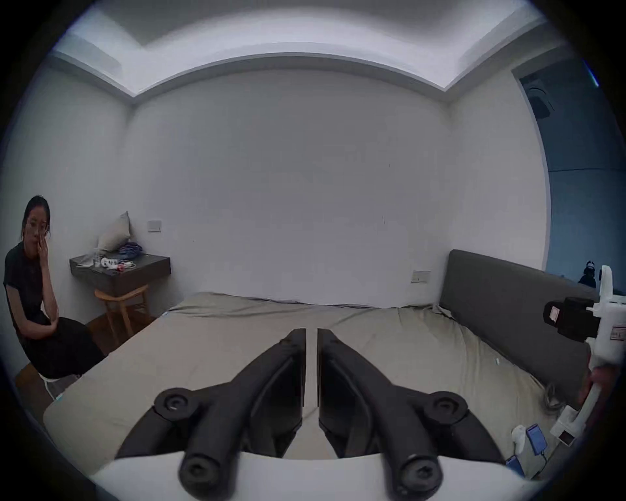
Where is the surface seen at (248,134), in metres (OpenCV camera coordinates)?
(-0.454, -0.827, 1.093)

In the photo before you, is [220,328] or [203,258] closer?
[220,328]

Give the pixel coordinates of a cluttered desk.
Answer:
[120,269]

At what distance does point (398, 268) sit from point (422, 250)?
24.6 cm

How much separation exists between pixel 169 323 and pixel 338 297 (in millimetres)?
1109

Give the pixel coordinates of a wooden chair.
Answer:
(123, 304)

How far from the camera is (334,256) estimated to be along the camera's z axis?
4.091 feet

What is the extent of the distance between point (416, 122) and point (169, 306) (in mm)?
2599

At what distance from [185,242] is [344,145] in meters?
1.364

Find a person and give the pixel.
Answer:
[31, 291]

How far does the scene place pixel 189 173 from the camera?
3.650ft

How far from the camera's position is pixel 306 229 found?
121.3 centimetres

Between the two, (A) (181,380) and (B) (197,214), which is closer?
(A) (181,380)

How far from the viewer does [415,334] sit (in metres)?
0.921

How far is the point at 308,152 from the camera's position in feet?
3.723

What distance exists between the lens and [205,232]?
118.8 centimetres

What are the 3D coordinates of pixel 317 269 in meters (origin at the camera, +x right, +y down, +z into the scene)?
(0.030, 0.127, 1.256)

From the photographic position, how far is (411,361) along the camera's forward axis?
2.255ft

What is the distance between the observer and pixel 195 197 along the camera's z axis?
3.756 feet
